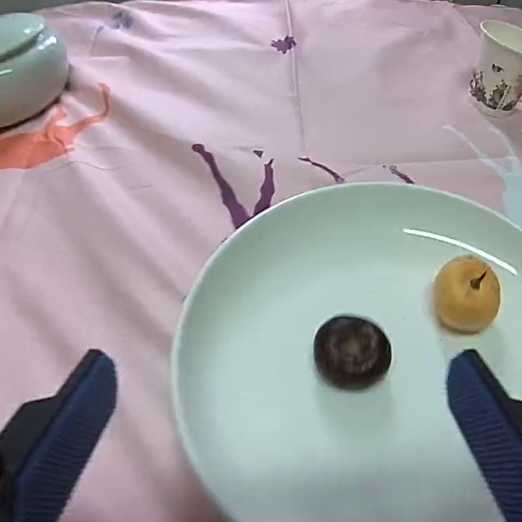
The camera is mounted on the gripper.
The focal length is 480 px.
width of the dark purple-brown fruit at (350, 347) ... 41 millimeters
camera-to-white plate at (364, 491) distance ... 213 millimeters
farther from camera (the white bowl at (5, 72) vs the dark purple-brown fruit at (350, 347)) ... the white bowl
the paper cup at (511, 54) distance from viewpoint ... 392 millimeters
